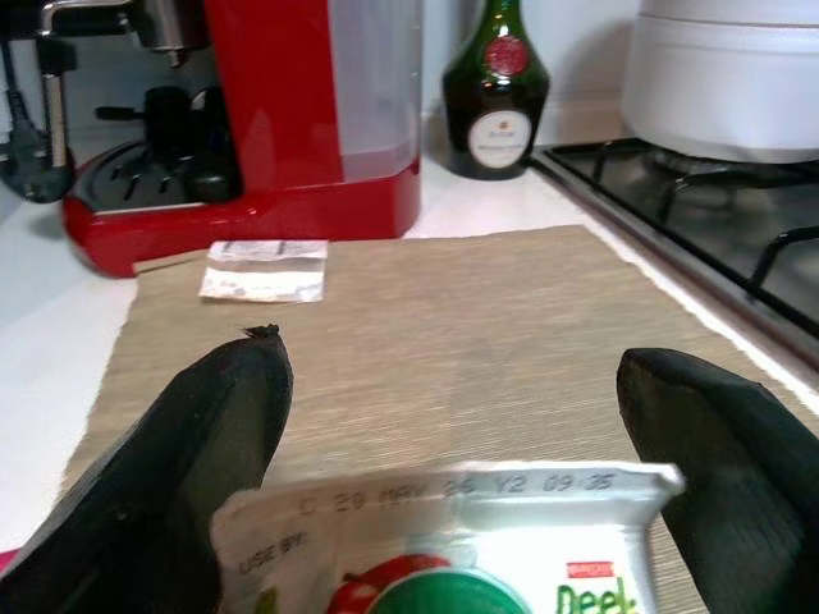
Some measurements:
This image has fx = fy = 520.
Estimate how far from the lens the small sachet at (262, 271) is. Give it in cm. ~32.5 centimeters.
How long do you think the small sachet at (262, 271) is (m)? ~0.074 meters.
